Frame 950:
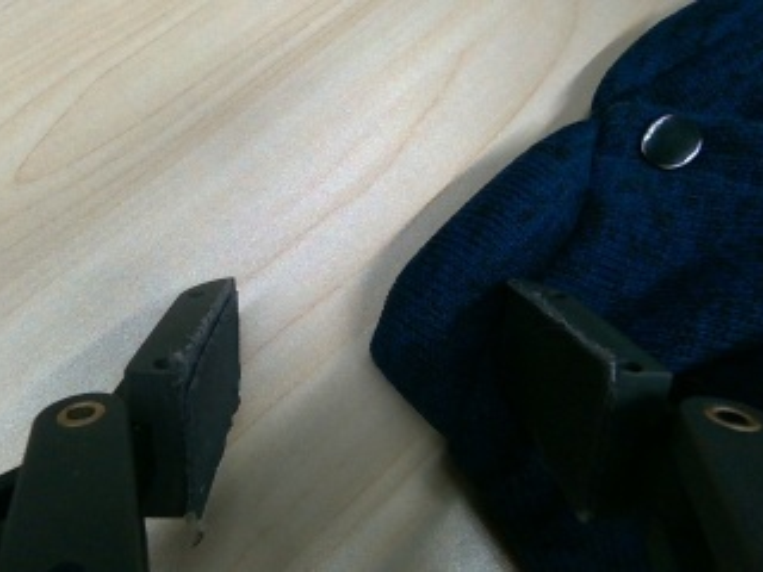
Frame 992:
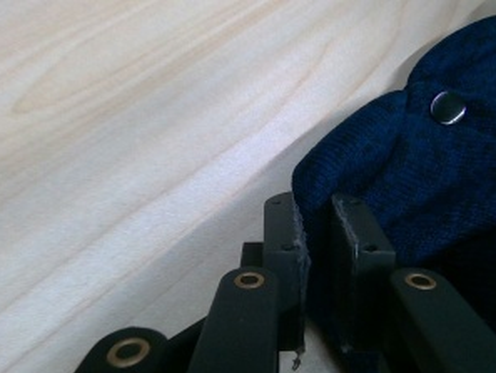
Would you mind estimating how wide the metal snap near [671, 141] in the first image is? about 1.0 cm
